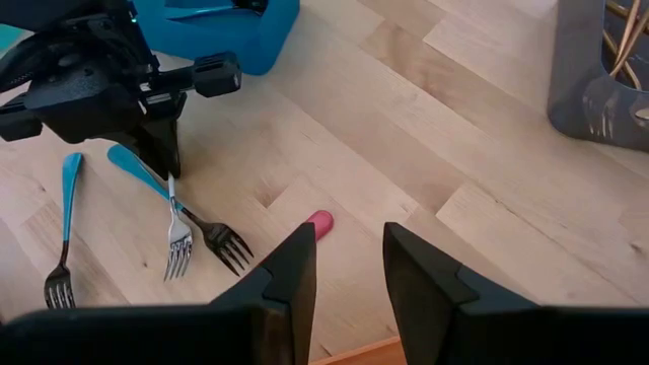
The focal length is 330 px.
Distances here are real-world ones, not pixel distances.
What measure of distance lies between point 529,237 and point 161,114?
317mm

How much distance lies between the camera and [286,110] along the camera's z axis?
13.13 inches

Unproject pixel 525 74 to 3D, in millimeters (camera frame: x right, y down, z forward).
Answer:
(195, -103, 314)

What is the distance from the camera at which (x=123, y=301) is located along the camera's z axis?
0.294 meters

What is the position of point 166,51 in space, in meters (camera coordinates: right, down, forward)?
(-0.172, -0.143, 0.360)

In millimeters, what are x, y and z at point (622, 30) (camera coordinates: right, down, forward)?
(268, -135, 293)

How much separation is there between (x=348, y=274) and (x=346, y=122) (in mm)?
143

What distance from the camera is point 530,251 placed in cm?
26.5

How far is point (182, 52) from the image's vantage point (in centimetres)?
34.8

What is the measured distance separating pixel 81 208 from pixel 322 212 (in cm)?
24.5

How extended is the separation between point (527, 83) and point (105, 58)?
351 millimetres

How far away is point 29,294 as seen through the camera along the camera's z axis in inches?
12.06

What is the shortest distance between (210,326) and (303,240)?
5.4cm

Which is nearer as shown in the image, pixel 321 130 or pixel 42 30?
pixel 42 30

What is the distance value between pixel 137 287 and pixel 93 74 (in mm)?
188

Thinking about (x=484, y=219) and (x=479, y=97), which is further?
(x=479, y=97)

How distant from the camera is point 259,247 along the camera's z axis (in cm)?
29.4

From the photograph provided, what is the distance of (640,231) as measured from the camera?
0.850ft

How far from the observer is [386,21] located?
1.159 feet

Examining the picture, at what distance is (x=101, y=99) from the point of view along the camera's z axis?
0.669 feet

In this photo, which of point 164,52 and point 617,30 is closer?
point 617,30

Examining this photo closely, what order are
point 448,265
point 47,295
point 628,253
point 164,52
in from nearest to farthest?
point 448,265, point 628,253, point 47,295, point 164,52

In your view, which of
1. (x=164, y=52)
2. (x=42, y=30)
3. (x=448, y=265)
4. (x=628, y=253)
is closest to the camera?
(x=448, y=265)
